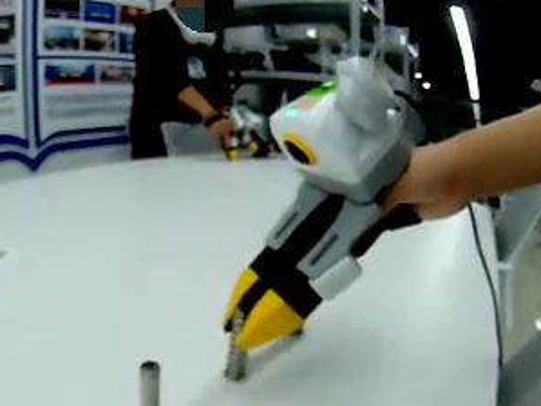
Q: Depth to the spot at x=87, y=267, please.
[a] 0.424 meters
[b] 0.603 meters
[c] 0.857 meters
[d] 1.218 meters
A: a
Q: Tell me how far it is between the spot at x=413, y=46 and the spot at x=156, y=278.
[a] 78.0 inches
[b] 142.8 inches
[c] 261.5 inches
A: b
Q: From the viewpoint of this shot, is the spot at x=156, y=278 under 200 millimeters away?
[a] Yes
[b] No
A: b
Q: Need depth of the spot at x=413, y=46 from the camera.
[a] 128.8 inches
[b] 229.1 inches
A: a
